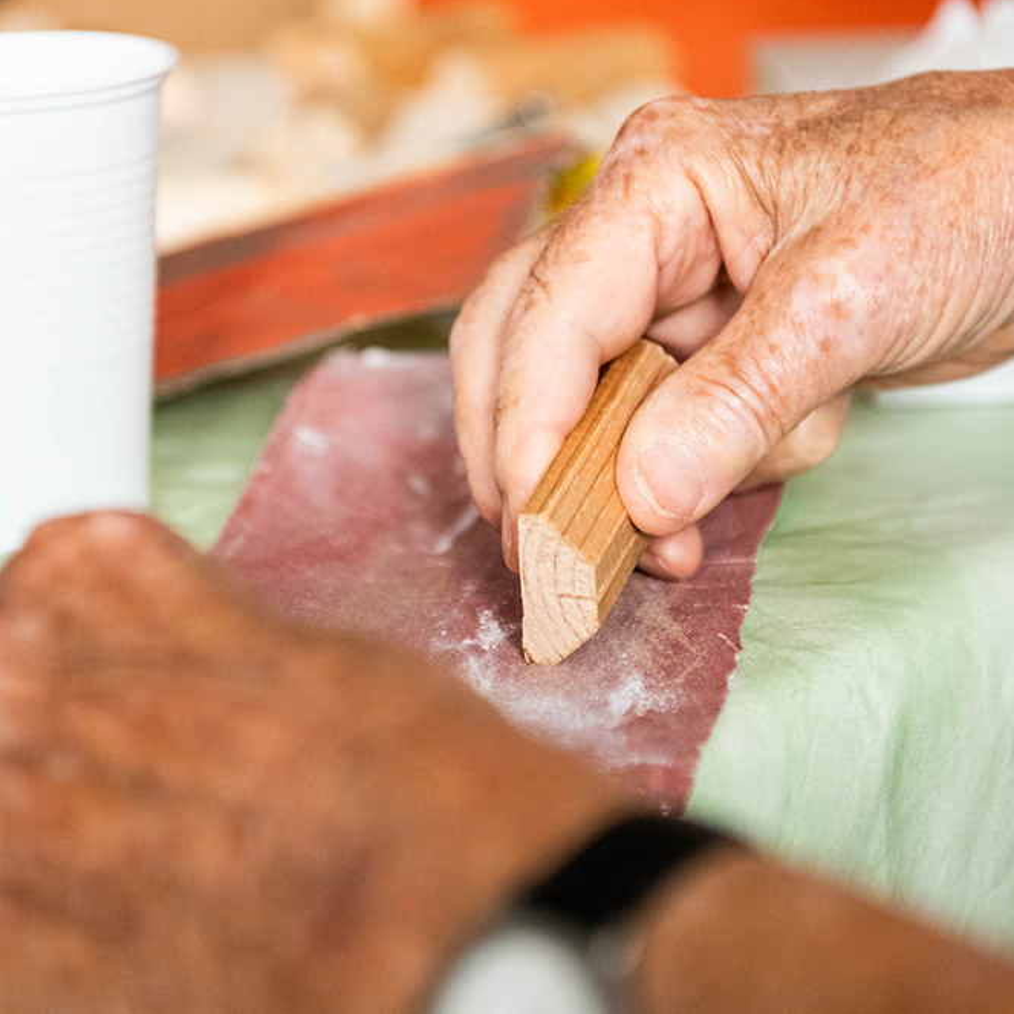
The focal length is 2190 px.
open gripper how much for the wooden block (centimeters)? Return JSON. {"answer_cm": 2.1}
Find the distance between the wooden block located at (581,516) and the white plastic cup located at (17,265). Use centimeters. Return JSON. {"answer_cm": 11.3}
